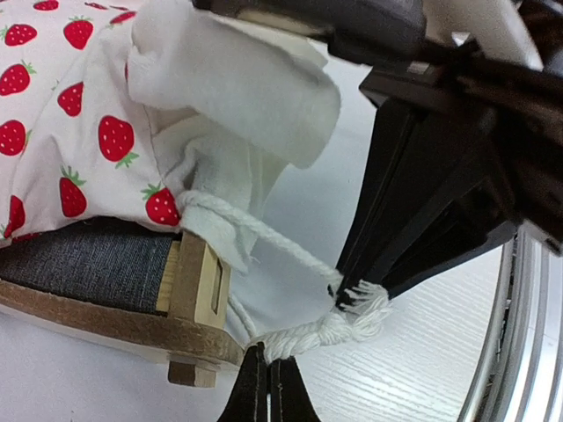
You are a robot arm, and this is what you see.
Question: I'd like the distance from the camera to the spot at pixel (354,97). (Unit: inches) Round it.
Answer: About 12 inches.

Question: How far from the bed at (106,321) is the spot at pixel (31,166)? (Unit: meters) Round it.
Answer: Roughly 0.08 meters in a straight line.

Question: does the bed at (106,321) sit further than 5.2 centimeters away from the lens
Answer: Yes.

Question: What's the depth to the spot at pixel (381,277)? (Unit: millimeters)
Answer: Around 99 millimeters.

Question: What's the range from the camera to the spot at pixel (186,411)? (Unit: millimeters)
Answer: Approximately 146 millimeters.

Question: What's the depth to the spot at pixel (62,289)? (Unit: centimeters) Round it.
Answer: Approximately 11 centimeters.

